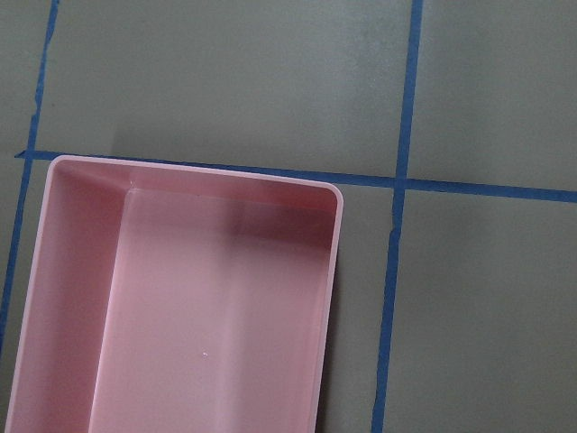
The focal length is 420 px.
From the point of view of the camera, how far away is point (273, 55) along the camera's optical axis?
0.43m

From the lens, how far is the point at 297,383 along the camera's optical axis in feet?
1.29

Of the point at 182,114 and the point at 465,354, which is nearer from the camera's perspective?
the point at 465,354

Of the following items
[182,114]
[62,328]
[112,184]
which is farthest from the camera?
[182,114]

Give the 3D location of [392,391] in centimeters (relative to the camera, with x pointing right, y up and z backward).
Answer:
(9.4, -16.2, -38.2)

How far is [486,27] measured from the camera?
1.302 ft

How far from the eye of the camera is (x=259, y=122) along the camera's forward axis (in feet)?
1.40

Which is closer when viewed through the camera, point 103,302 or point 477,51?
point 477,51

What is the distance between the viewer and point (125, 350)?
0.42 metres

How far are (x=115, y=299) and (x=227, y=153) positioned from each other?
0.19 metres

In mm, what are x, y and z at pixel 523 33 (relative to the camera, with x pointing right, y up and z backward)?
(220, 171, -391)

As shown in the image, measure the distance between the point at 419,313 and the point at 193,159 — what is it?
0.27 m

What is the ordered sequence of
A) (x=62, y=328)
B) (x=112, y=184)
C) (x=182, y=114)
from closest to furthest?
(x=62, y=328), (x=112, y=184), (x=182, y=114)

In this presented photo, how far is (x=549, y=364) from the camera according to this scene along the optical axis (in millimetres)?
363

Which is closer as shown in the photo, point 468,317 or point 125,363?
point 468,317

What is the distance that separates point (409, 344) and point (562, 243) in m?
0.16

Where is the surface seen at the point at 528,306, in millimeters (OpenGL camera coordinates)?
(212, -81, -370)

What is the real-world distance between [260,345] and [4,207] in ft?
1.08

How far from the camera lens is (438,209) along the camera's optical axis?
0.39 metres

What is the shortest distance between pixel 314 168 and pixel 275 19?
16.3cm

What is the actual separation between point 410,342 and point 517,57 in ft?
0.93

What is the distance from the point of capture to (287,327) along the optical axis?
15.73 inches

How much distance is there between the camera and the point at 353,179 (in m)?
0.41
